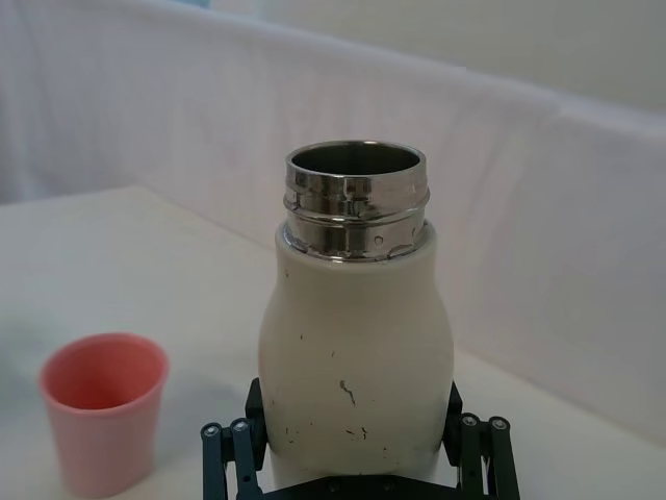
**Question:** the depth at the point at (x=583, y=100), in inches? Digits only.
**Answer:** 14.9

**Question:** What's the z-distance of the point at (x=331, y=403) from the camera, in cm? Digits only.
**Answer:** 12.3

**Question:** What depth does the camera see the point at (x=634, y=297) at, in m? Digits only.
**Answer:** 0.390

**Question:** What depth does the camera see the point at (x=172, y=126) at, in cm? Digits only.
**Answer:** 61.2

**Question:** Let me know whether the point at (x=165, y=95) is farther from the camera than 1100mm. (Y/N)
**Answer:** N

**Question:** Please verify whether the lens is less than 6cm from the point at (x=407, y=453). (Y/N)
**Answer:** N

